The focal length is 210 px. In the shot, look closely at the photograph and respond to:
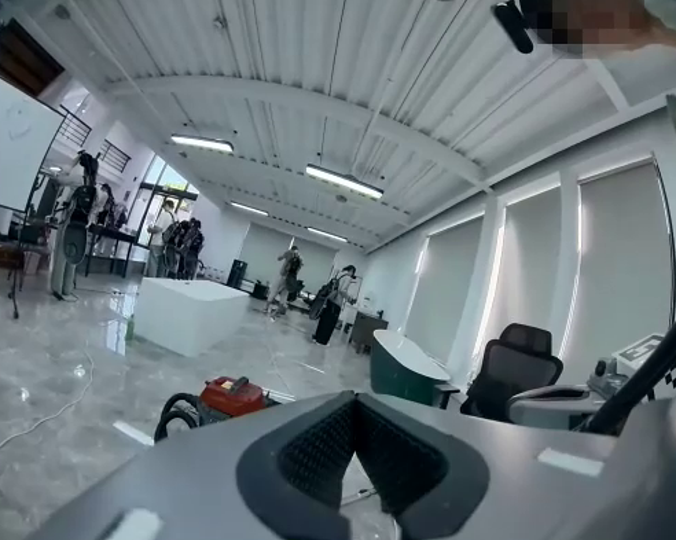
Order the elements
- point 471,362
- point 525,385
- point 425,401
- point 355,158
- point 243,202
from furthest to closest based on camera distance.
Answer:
point 243,202
point 355,158
point 471,362
point 425,401
point 525,385

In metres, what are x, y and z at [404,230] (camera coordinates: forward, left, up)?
(4.308, -1.422, 0.878)

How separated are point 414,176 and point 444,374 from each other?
2.708 meters

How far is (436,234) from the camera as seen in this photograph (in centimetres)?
356.1

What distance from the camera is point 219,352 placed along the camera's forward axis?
198.4cm

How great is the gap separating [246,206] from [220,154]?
155.9 centimetres

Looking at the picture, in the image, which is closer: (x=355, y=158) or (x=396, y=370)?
(x=396, y=370)

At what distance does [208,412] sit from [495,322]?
246.1 centimetres

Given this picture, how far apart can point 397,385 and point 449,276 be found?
1.826 metres

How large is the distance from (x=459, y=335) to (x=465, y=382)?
527 millimetres

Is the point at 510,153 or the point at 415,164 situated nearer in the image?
the point at 510,153

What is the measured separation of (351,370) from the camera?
2.709 m

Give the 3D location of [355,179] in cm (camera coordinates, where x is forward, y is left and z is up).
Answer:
(293.6, -23.9, 133.4)

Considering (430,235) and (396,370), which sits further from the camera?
(430,235)

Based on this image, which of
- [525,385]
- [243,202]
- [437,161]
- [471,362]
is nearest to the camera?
[525,385]

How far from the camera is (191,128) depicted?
2859mm

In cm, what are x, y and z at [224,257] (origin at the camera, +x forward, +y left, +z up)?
(509.5, 295.2, 36.6)

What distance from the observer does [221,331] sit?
7.532ft

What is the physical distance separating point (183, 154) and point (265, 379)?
4.157m

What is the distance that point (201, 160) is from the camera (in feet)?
12.745

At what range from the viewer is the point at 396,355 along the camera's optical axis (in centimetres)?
201.6

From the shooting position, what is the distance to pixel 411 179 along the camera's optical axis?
9.695 feet

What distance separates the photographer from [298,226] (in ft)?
17.152
